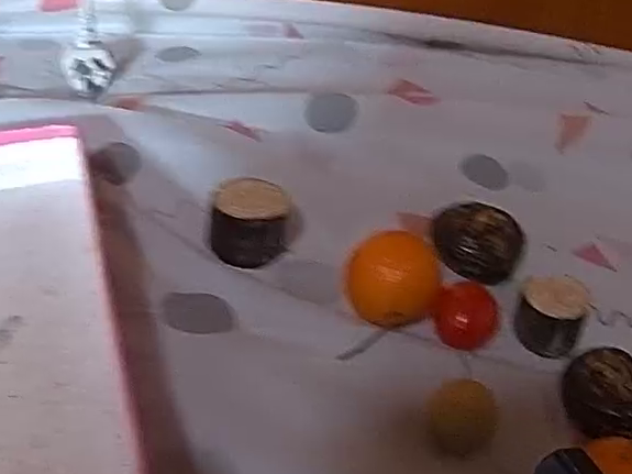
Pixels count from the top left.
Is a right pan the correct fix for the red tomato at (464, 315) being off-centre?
Yes
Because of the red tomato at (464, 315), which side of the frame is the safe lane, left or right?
Left
